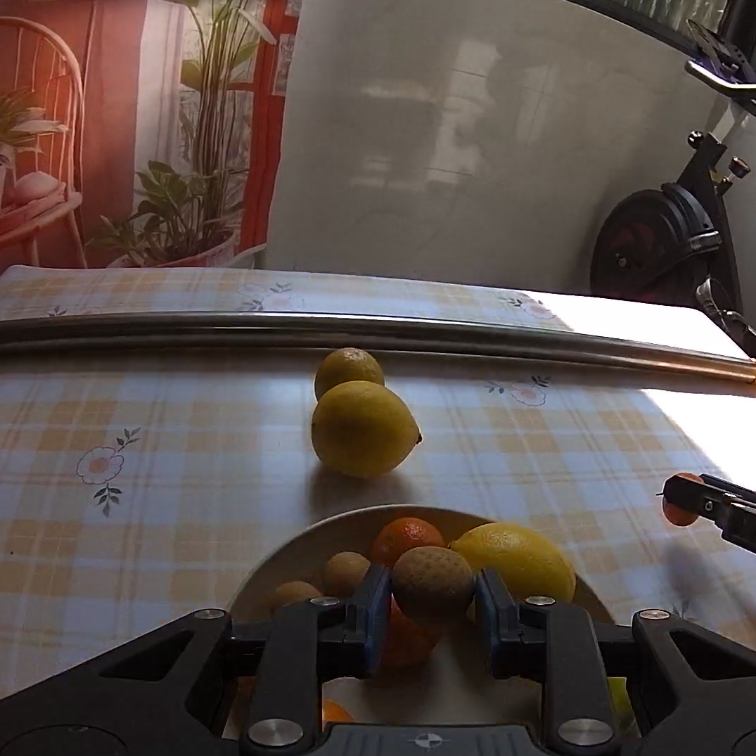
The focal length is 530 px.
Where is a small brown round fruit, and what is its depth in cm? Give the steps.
Position in the image: (433, 583)
Edges: (433, 546), (433, 623)
Apparent size = 623 − 546 = 77 px
Physical size ≈ 2.1 cm
Distance = focal length × physical size / apparent size = 530 × 2.1 / 77 = 14.5 cm
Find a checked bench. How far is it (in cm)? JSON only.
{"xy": [88, 470], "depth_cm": 27.1}
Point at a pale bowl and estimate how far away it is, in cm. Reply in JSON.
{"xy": [299, 551], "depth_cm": 24.3}
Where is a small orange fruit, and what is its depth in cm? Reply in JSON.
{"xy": [679, 516], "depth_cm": 31.2}
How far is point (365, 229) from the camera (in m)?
1.41
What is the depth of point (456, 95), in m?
1.18
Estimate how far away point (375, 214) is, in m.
1.38
